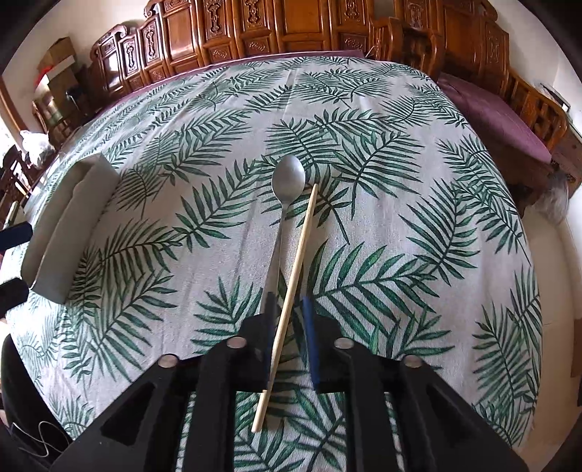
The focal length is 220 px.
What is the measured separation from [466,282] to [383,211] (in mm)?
93

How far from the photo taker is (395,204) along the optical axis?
175 mm

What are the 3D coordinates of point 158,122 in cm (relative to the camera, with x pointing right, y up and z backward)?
(-24.6, 23.2, -32.2)

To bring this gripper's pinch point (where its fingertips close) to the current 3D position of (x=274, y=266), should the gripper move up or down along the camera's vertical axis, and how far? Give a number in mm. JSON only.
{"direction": "up", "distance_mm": 21}

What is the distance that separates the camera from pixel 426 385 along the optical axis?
0.05 metres

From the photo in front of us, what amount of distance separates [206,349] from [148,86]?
1640 mm

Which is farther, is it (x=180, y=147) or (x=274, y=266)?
(x=180, y=147)

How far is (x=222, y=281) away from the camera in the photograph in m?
0.16

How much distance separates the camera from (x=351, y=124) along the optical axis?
0.24 m

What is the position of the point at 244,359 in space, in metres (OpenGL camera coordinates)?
(-0.016, -0.041, -0.072)

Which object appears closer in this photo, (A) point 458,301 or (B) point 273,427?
(B) point 273,427

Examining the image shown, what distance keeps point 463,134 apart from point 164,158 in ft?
1.39

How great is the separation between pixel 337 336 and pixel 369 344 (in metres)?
0.05

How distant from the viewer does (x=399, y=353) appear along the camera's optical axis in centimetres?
12.0

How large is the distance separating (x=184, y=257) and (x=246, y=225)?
2.33 inches

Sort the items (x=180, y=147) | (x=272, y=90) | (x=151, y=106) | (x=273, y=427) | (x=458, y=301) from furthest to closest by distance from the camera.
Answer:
1. (x=151, y=106)
2. (x=272, y=90)
3. (x=180, y=147)
4. (x=458, y=301)
5. (x=273, y=427)

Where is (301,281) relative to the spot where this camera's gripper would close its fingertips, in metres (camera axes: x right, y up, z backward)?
(0.007, 0.012, -0.023)

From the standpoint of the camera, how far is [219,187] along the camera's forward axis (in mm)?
205

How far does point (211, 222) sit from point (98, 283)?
0.485 ft

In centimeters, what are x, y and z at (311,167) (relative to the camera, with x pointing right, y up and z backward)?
(2.1, 7.4, -20.4)

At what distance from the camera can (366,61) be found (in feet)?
1.22

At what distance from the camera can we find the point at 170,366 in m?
0.06

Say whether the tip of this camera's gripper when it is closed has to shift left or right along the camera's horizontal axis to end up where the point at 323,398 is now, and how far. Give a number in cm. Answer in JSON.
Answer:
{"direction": "right", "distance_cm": 1.9}

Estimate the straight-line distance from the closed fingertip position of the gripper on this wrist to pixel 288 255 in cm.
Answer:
4.5

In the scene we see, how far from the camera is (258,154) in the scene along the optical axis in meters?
0.22

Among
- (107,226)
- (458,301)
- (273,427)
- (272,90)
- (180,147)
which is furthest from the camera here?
(272,90)

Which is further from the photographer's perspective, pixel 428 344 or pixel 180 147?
pixel 180 147
